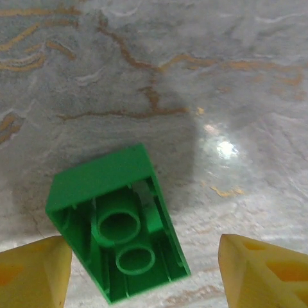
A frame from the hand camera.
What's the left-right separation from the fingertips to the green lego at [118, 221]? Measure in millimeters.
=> 8 millimeters left
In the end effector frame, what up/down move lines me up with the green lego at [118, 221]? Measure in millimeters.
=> 17 millimeters up
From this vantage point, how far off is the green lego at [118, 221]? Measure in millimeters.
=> 81 millimeters
